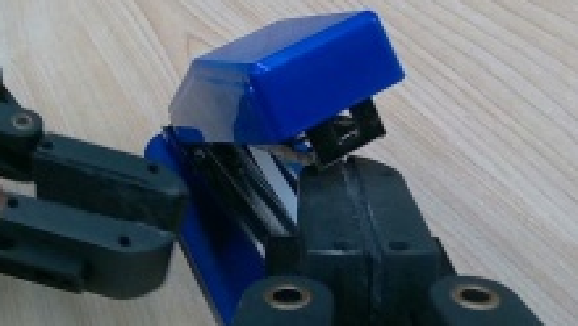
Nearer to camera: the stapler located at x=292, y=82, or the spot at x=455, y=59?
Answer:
stapler located at x=292, y=82
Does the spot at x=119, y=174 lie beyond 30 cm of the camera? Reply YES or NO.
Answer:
NO
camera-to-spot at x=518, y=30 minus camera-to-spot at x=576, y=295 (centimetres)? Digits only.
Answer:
8.0
